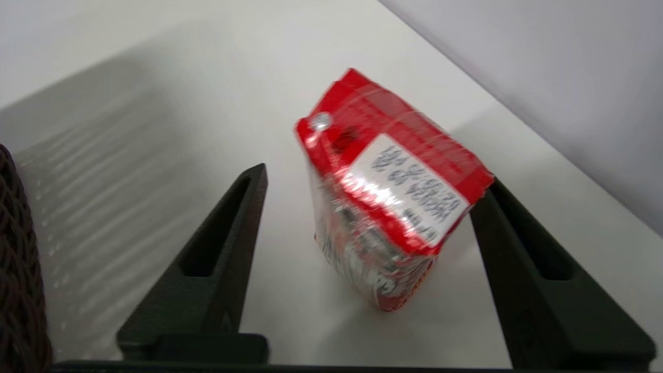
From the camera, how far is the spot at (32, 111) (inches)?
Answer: 9.3 in.
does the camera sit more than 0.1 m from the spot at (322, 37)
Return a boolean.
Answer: True
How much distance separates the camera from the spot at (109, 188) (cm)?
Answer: 19.5 cm.
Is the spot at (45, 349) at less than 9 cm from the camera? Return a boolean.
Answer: False
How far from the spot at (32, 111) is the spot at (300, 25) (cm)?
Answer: 20.3 cm.
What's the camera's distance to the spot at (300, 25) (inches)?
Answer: 10.1 in.
